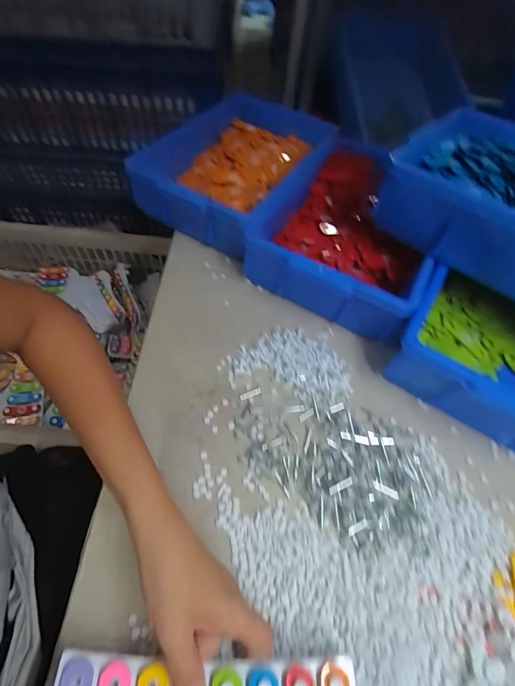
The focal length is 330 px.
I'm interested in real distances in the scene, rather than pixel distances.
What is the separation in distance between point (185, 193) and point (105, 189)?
72.6 centimetres

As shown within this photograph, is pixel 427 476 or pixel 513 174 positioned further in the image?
pixel 513 174

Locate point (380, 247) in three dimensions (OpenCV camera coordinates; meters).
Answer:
(0.189, -0.153, 0.528)

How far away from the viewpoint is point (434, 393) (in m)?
0.42

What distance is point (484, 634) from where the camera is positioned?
0.33 metres

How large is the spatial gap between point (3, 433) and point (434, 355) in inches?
29.86

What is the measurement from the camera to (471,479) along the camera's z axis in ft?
1.34

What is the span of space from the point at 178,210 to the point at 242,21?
3.766ft

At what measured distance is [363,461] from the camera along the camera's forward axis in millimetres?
389

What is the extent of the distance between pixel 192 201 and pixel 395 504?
0.47 metres

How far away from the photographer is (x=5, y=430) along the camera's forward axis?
2.111 feet

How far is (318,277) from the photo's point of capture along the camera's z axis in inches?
17.49

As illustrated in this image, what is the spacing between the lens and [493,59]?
42.86 inches

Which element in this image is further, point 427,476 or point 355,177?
point 355,177

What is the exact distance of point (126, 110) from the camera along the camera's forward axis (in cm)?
80.4

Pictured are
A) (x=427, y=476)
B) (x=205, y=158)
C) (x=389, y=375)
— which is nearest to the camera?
(x=427, y=476)

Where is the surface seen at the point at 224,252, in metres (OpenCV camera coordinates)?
(-0.060, -0.159, 0.562)

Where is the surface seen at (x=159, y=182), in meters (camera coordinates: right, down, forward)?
(-0.153, -0.249, 0.490)

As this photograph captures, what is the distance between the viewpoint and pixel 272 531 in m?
0.35

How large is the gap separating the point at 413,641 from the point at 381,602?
0.114 feet

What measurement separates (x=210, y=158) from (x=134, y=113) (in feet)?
1.21

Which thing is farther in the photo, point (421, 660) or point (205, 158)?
point (205, 158)

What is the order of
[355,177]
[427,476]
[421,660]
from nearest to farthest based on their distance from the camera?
[421,660] < [427,476] < [355,177]
